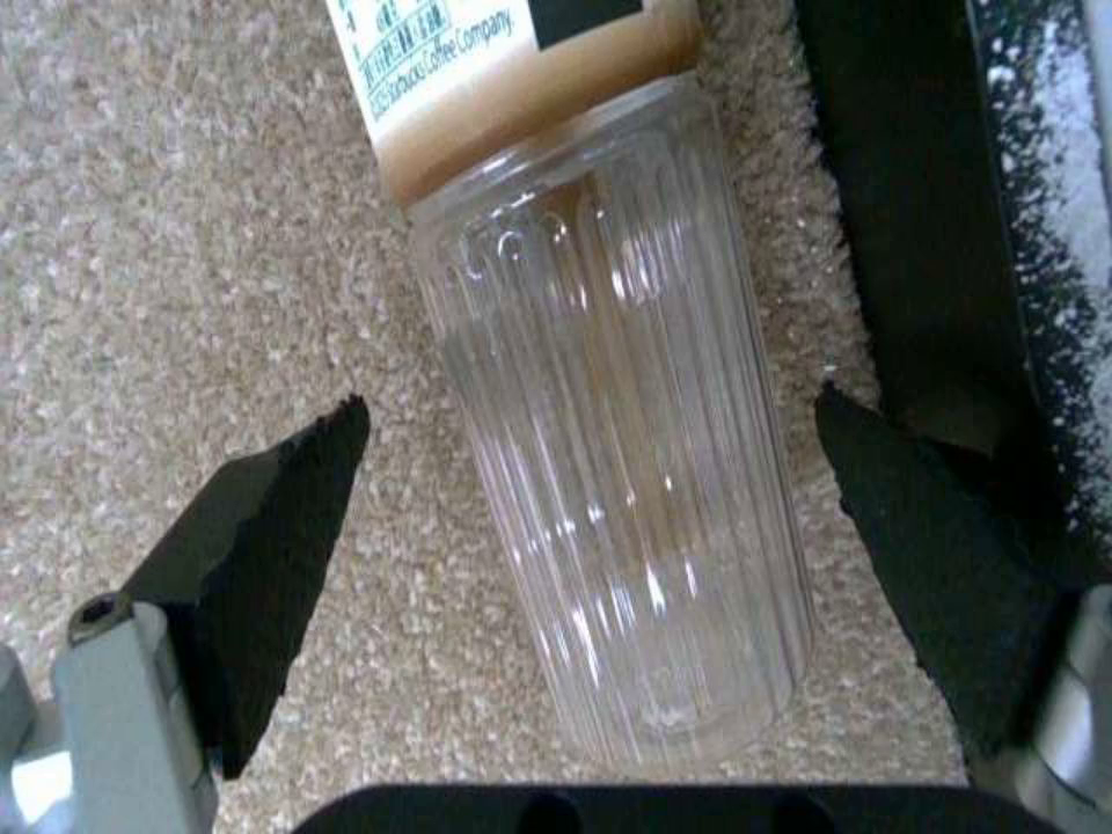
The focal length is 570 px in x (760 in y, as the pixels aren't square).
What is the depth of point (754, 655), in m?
0.105
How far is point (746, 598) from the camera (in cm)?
10.3
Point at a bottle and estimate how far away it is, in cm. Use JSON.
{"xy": [546, 140], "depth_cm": 7.3}
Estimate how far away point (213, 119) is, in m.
0.123
